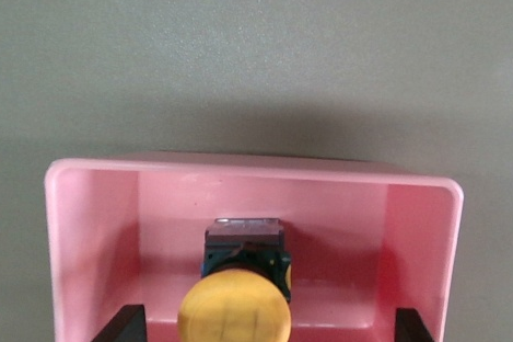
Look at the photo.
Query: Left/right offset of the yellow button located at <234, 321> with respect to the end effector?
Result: 1.2 cm to the left.
